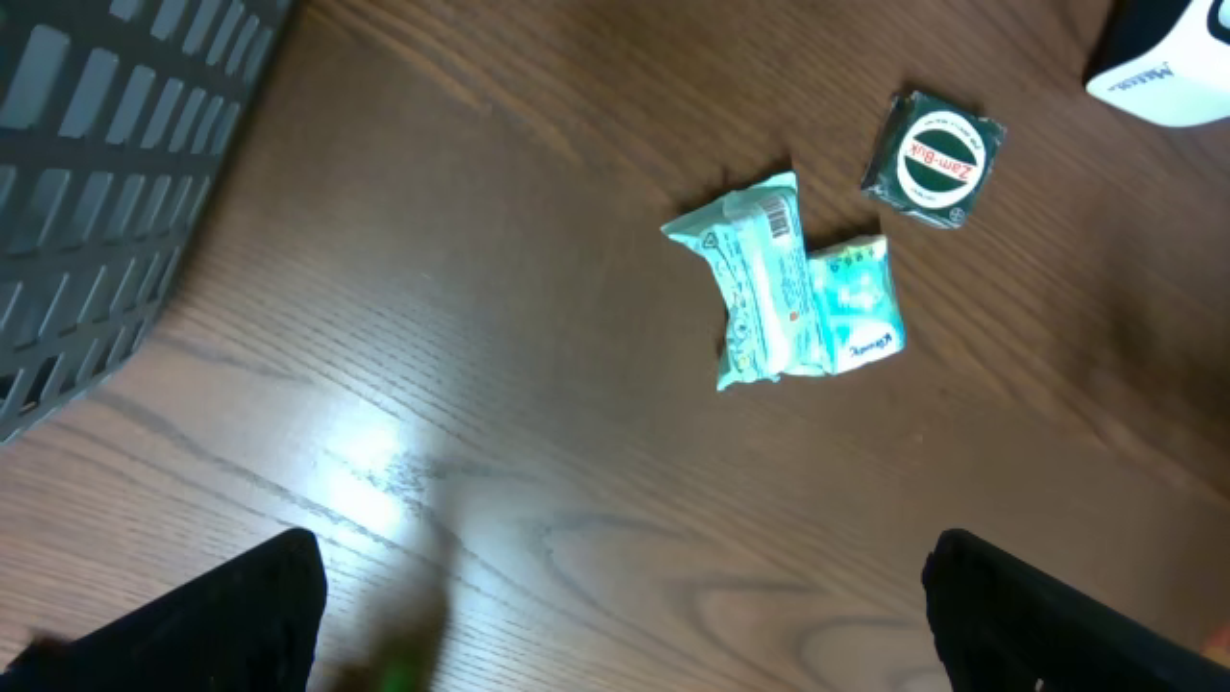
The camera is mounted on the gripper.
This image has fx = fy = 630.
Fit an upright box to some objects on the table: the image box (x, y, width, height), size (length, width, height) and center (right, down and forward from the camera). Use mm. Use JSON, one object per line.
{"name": "small dark green box", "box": [861, 92, 144, 137], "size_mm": [66, 66, 32], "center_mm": [187, -112, 377]}

